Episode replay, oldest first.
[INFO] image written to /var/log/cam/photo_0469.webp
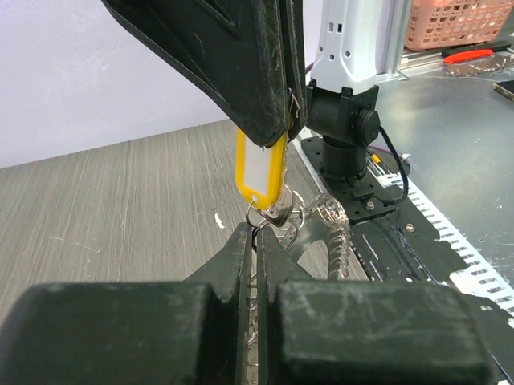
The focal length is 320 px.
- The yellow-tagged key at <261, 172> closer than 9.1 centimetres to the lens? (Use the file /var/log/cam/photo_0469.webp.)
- no
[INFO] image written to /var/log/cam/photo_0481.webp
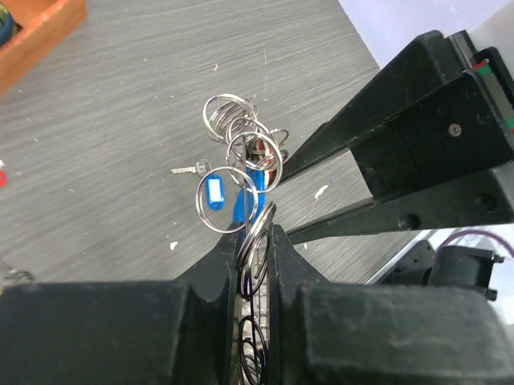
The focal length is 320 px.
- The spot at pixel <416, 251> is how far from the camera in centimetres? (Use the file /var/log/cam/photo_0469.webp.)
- 36.4 centimetres
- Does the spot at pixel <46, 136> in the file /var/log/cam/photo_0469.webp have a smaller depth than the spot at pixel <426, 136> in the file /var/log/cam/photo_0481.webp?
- no
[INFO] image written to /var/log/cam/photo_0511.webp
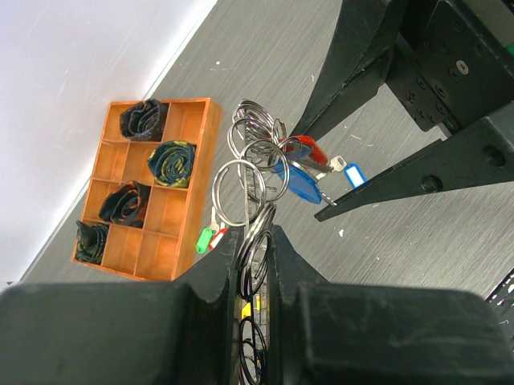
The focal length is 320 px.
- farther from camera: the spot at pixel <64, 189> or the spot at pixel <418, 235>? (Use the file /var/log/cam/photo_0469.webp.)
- the spot at pixel <64, 189>
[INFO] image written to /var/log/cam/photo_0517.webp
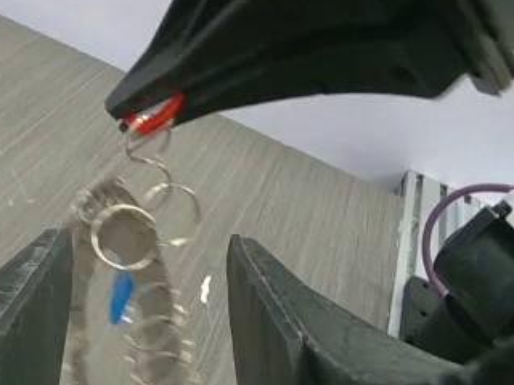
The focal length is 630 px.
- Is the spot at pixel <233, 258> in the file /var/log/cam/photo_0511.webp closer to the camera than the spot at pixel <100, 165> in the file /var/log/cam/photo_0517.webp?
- yes
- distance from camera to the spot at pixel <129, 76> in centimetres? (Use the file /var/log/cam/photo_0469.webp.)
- 61.2 centimetres
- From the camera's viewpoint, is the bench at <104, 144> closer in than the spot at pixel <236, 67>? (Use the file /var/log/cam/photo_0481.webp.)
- yes
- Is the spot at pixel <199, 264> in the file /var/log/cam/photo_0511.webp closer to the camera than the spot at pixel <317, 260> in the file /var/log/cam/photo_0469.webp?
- yes
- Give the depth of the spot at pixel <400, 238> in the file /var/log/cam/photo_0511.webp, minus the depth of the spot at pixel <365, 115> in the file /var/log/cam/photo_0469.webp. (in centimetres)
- 8.0 centimetres
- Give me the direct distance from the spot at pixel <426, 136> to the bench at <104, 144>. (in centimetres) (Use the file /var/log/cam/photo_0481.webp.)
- 36.0 centimetres
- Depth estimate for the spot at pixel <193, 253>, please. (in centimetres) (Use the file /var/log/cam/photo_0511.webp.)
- 57.6 centimetres
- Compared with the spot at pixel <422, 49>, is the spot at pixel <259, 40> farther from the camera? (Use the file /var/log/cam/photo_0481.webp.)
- yes
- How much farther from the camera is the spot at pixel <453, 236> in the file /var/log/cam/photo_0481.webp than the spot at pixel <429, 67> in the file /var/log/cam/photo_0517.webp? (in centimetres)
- 38.1 centimetres
